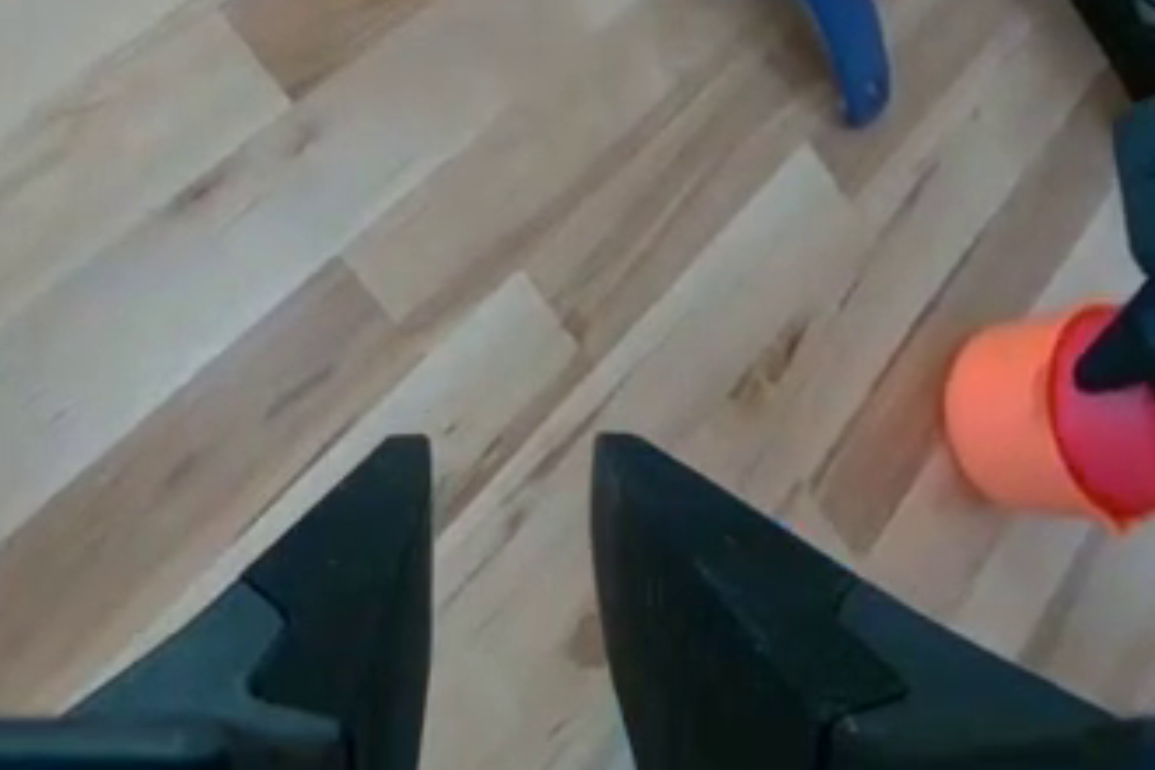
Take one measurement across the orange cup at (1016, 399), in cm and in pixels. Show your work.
Real size ≈ 7.5 cm
Opposite edges: (1000, 326), (1043, 514)
Size in the image = sqrt((1043 - 1000)^2 + (514 - 326)^2) = 193 px
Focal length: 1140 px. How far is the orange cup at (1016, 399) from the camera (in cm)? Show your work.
Distance = focal length * real size / size in the image = 1140 * 7.5 / 193 = 44.3 cm
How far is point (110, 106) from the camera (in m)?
0.331
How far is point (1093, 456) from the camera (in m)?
0.412
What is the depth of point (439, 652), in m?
0.350
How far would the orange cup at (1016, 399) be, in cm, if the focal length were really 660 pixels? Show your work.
Distance = focal length * real size / size in the image = 660 * 7.5 / 193 = 25.6 cm
